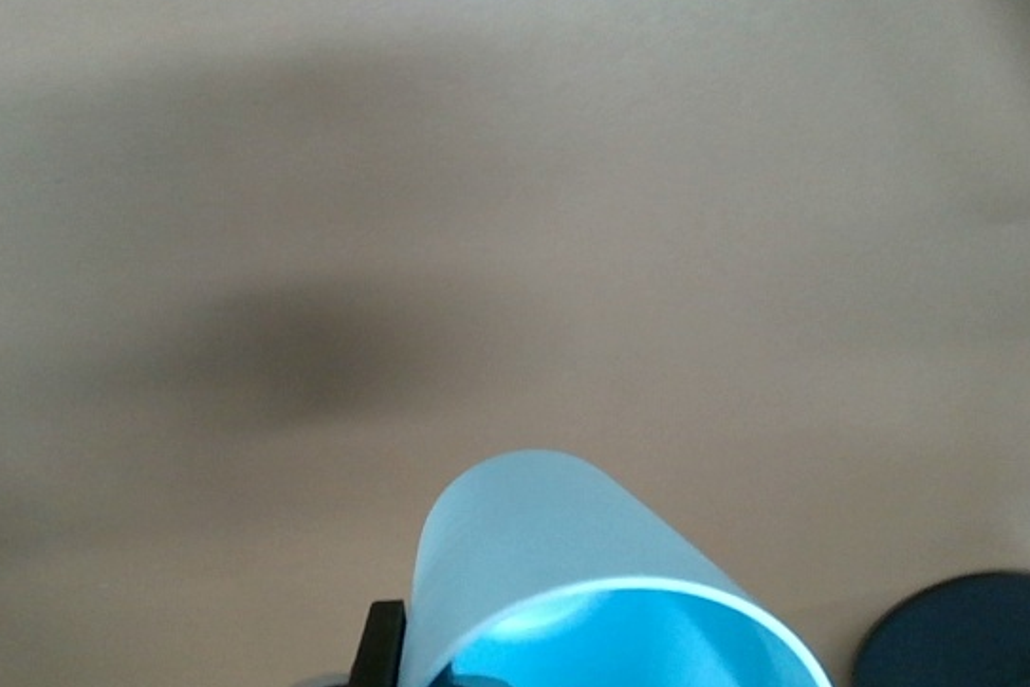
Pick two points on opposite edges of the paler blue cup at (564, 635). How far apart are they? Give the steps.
True span: about 6.9 cm
Edges: (406, 634), (796, 637)
Span in pixels = sqrt((796 - 406)^2 + (637 - 634)^2) = 390 px
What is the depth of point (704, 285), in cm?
38.2
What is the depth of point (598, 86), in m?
0.34
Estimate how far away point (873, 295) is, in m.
0.39
